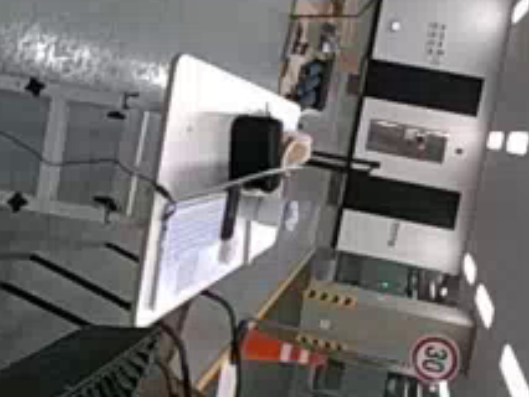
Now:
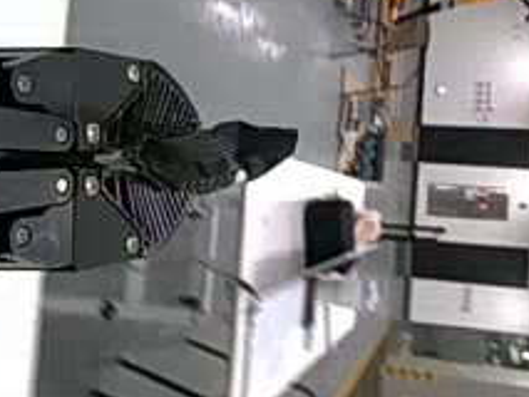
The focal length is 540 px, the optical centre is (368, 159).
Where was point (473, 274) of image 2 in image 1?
[403, 210]
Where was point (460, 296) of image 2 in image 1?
[388, 230]
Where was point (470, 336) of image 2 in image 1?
[393, 269]
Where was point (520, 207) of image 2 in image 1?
[456, 151]
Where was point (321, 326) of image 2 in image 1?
[241, 240]
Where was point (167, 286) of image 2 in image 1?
[85, 186]
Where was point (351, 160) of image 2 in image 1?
[294, 84]
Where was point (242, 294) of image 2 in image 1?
[157, 197]
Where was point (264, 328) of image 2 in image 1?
[177, 234]
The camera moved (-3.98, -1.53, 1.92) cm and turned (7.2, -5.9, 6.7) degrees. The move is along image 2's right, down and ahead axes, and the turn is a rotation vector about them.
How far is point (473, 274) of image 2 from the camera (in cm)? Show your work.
In image 1: (403, 210)
Lens distortion: small
Without the rotation = (403, 210) rotated by (-7.2, 5.9, -6.7) degrees = (471, 273)
Shift in x = 471 - 473 = -2 px, too small to triangulate
Depth by eye: about 892.7 cm
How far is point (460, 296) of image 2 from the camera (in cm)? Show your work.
In image 1: (388, 230)
Lens distortion: small
Without the rotation = (388, 230) rotated by (-7.2, 5.9, -6.7) degrees = (458, 295)
Shift in x = 458 - 460 = -2 px, too small to triangulate
Depth by eye: about 893.2 cm
